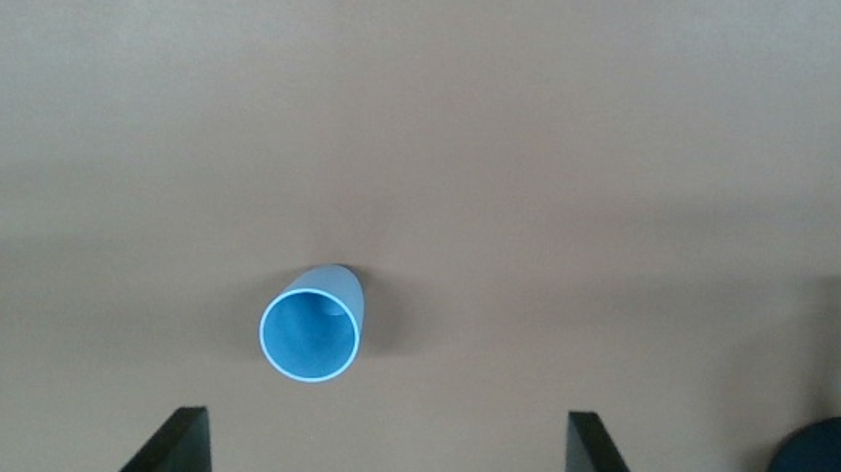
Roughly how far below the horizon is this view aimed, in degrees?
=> 75
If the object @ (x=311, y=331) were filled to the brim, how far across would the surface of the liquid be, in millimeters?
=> 71
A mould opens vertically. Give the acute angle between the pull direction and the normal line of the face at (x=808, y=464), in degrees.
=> 86
